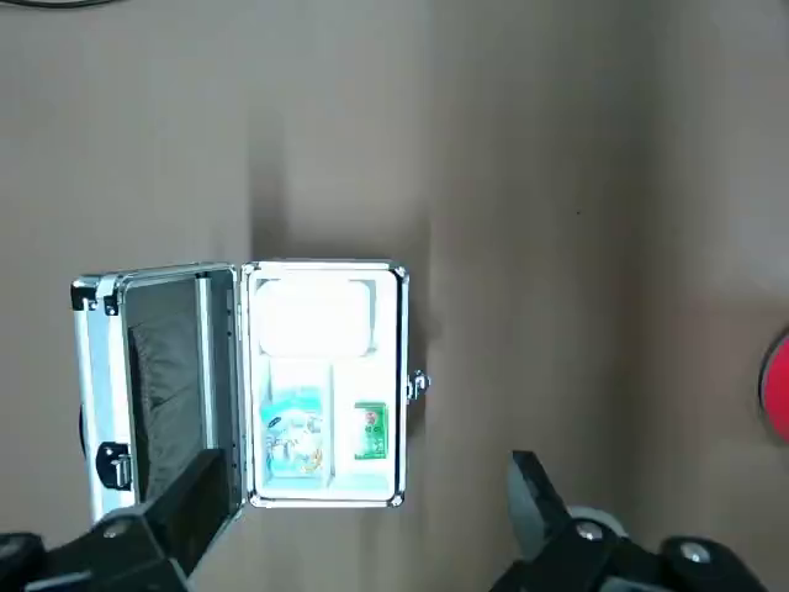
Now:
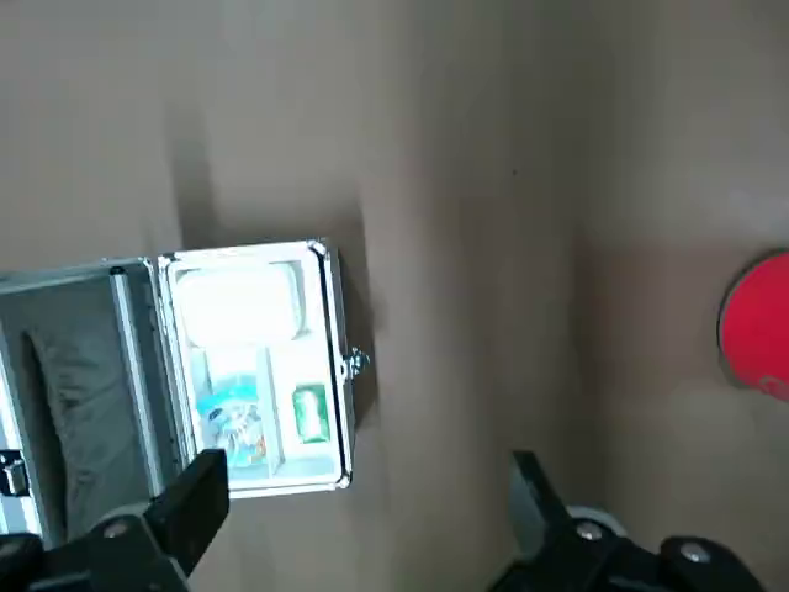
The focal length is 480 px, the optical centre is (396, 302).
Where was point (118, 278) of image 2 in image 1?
[203, 281]
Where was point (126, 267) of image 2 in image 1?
[213, 272]
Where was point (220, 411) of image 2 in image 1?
[279, 419]
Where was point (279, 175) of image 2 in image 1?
[353, 194]
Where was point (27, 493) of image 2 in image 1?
[128, 488]
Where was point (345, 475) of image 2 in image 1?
[398, 494]
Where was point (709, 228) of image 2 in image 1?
[760, 284]
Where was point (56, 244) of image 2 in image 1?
[128, 240]
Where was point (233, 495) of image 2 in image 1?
[279, 503]
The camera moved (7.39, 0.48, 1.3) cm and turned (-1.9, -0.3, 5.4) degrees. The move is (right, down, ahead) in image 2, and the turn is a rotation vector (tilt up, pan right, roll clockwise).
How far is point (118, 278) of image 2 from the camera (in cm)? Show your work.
In image 1: (203, 281)
Lens distortion: small
Corrected for the turn = (203, 281) rotated by (1.9, 0.3, -5.4) degrees = (204, 283)
Parallax in x = 204 − 118 = 86 px
Pixels from centre = 204 − 396 = -192 px
Depth = (focal length × move right − pixels from centre × move ahead) ÷ parallax = (480 × 7.39 − (-192) × 1.3) ÷ 86 = (3547.2 − (-249.6)) ÷ 86 = 3796.8 ÷ 86 = 44.1 cm
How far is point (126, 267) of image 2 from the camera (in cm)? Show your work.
In image 1: (213, 272)
Lens distortion: small
Corrected for the turn = (213, 272) rotated by (1.9, 0.3, -5.4) degrees = (213, 273)
Parallax in x = 213 − 126 = 87 px
Pixels from centre = 213 − 396 = -183 px
Depth = (focal length × move right − pixels from centre × move ahead) ÷ parallax = (480 × 7.39 − (-183) × 1.3) ÷ 87 = (3547.2 − (-237.9)) ÷ 87 = 3785.1 ÷ 87 = 43.5 cm
